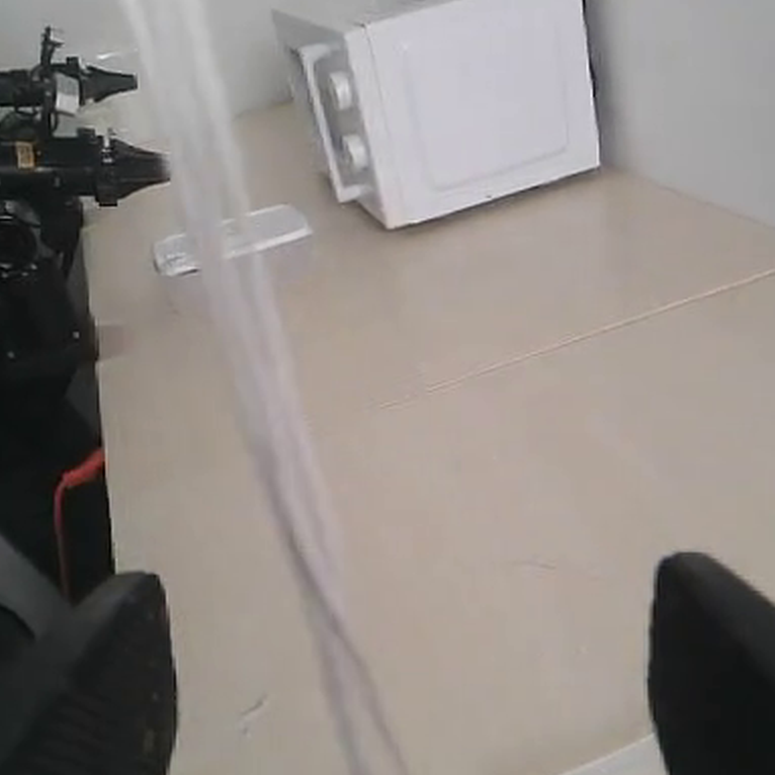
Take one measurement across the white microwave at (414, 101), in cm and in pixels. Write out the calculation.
Physical size: about 34.6 cm
Opposite edges: (310, 123), (589, 65)
Size in the image = sqrt((589 - 310)^2 + (123 - 65)^2) = 285 px
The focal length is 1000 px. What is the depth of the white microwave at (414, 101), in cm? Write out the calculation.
Depth = focal length * physical size / size in the image = 1000 * 34.6 / 285 = 121.4 cm
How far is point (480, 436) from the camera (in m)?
0.797
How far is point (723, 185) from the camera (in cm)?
106.6
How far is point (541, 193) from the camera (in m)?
1.245
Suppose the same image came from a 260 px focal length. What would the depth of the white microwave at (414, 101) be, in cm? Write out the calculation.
Depth = focal length * physical size / size in the image = 260 * 34.6 / 285 = 31.6 cm
